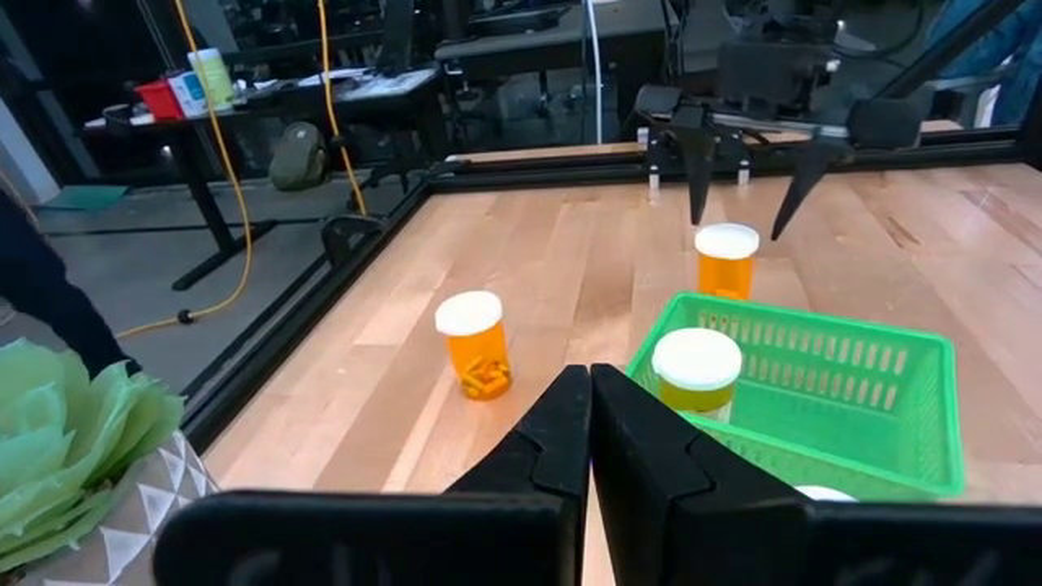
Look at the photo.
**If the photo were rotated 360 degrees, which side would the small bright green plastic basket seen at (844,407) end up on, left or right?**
right

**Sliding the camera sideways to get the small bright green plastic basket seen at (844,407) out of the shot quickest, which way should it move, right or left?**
left

